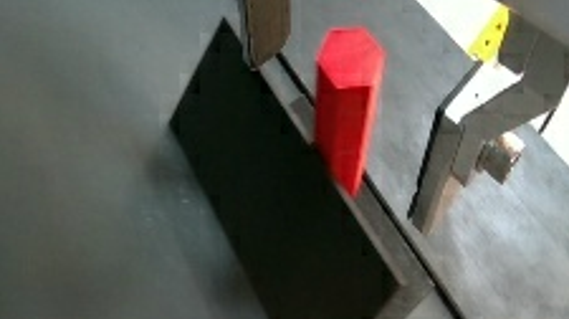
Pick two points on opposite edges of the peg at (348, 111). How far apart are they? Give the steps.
Actual size ≈ 2.1 cm
Edge pixels: (314, 110), (374, 113)
Size in pixels = √((374 − 314)² + (113 − 110)²) = 60 px
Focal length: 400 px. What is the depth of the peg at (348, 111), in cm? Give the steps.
Distance = focal length × actual size / size in pixels = 400 × 2.1 / 60 = 14.0 cm
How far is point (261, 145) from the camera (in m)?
0.164
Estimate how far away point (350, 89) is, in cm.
12.6
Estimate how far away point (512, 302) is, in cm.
34.6
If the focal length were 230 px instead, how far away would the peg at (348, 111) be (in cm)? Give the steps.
Distance = focal length × actual size / size in pixels = 230 × 2.1 / 60 = 8.1 cm
